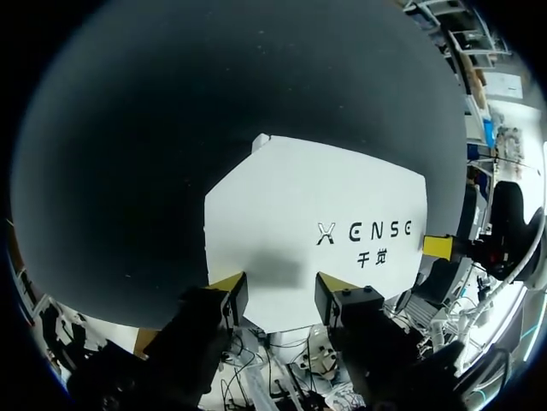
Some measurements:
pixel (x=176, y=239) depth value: 5.2 in
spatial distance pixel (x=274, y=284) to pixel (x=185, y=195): 3.8 in
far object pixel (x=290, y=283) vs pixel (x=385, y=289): pixel (x=385, y=289)
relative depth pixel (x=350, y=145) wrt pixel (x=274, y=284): 1.8 in
